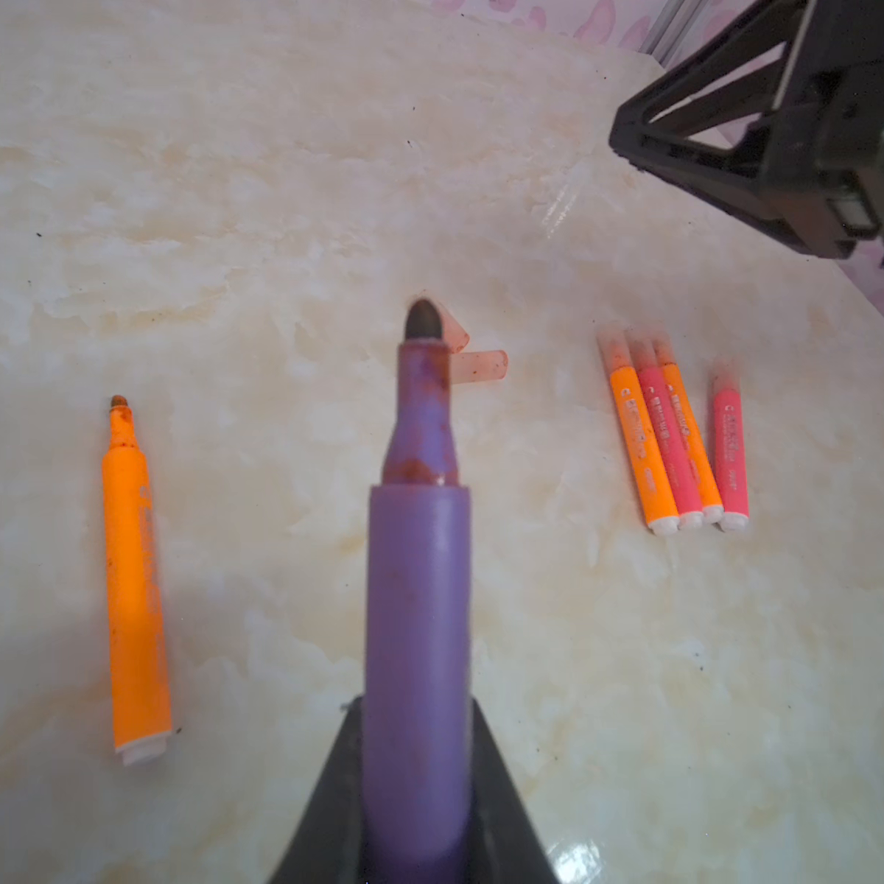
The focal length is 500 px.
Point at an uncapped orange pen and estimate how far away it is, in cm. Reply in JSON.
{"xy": [135, 583], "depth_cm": 16.5}
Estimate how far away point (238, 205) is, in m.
0.28
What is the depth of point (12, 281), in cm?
21.6
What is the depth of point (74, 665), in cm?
16.1
